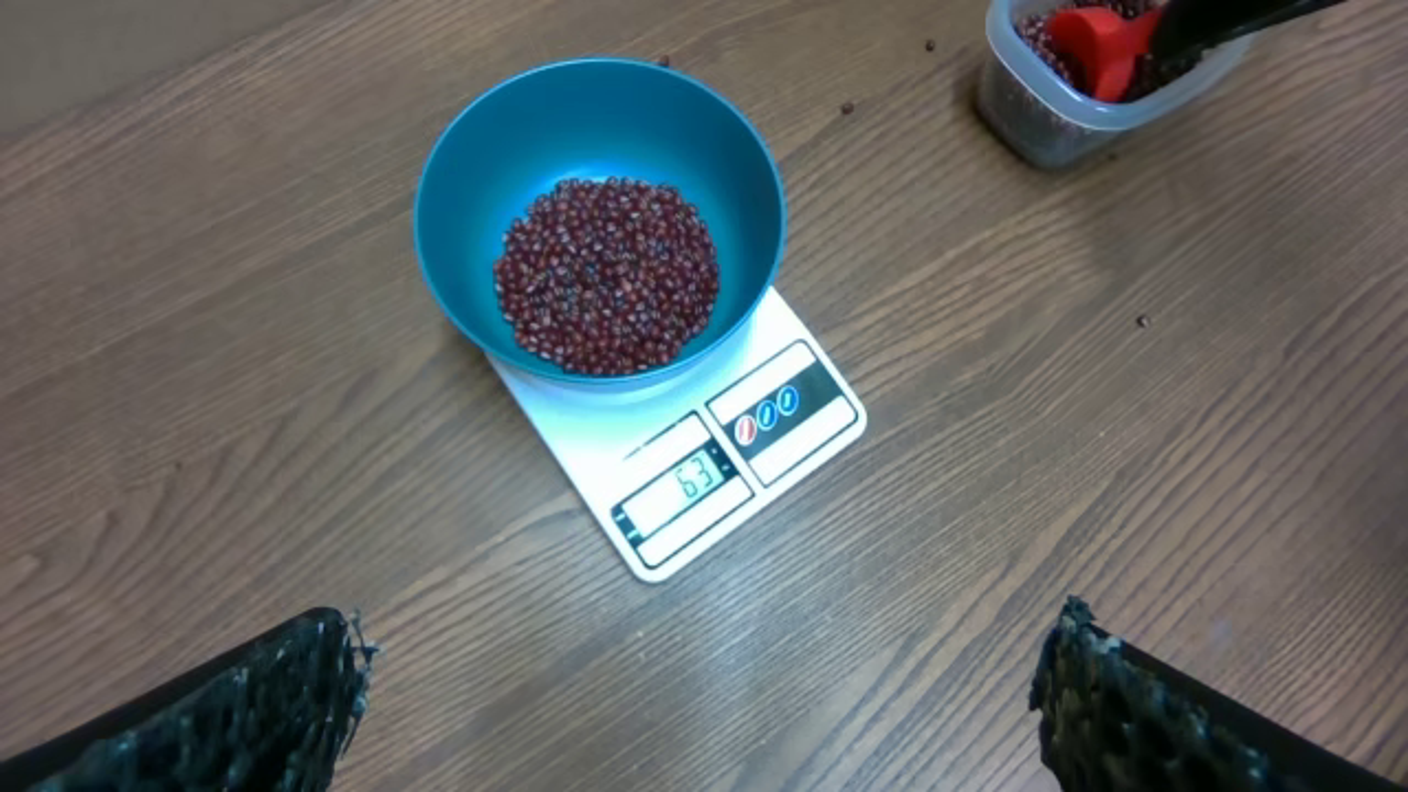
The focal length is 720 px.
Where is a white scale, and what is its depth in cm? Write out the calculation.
Location: (687, 449)
Edges: (569, 477), (797, 320)
Size in the image = √((797 − 569)² + (477 − 320)²) = 277 px
Real size ≈ 15.1 cm
Depth = focal length × real size / size in the image = 720 × 15.1 / 277 = 39.2 cm
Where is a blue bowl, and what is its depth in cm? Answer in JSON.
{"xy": [599, 117], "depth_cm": 37.2}
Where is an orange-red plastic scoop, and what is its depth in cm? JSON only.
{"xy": [1096, 40], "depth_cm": 40.5}
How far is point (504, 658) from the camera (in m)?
0.36
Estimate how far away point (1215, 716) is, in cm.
6.7
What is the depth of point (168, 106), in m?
0.44
